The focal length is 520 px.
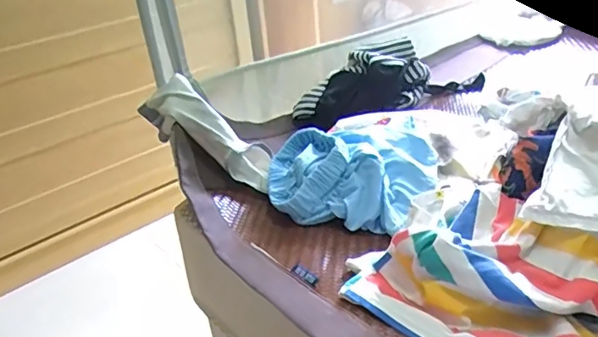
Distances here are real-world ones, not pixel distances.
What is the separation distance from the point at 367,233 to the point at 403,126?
210mm

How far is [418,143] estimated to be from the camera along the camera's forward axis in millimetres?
746

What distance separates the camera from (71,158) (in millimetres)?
1278

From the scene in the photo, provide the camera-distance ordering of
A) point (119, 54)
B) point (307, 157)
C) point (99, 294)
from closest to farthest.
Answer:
point (307, 157) < point (119, 54) < point (99, 294)

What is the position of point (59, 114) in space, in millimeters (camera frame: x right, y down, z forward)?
(-579, -130, 1248)

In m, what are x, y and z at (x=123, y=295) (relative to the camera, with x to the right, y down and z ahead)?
(-0.511, 0.371, 1.501)

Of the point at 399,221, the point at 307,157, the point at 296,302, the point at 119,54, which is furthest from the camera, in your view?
the point at 119,54

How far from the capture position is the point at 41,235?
1.298 m

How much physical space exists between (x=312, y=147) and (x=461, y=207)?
225mm

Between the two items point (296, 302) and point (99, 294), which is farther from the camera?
point (99, 294)

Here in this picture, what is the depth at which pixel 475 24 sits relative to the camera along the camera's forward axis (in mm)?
1383

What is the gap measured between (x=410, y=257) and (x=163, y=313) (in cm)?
119.8

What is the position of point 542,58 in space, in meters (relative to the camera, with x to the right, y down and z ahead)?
(0.575, -0.259, 1.217)

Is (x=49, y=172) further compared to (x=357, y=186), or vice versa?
(x=49, y=172)

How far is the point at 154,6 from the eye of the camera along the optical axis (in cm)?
72.9

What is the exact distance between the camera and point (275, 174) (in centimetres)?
73.1

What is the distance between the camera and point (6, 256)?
1.251 meters

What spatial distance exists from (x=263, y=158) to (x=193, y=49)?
0.749m

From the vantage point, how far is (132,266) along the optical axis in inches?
58.25

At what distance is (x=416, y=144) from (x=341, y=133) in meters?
0.130

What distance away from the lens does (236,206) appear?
738 mm

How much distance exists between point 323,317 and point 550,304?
21.8cm

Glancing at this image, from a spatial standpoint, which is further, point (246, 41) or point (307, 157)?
point (246, 41)
